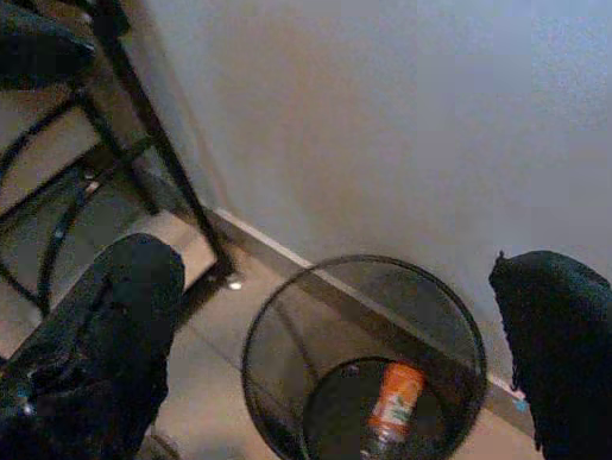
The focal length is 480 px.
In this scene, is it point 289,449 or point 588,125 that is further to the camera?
point 289,449

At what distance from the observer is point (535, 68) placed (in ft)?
1.020

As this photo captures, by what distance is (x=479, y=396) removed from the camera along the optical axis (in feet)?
1.525

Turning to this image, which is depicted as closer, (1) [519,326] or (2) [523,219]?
(1) [519,326]

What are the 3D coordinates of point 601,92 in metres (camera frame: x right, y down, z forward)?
(0.182, -0.085, 0.293)

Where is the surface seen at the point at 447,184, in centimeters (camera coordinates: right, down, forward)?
(13.0, -4.1, 44.0)

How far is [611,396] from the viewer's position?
0.220 feet

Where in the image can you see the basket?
[279, 416]

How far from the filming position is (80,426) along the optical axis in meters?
0.061

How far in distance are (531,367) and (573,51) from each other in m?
0.269

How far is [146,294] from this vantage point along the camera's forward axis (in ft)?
0.268

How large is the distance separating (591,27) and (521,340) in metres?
0.256

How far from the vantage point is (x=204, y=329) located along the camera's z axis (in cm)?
84.4

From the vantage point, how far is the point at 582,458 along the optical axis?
0.238ft

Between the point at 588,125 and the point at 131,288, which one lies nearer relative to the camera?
the point at 131,288

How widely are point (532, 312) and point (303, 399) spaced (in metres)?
0.668

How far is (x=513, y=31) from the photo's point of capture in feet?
0.995

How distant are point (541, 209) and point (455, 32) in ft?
0.520
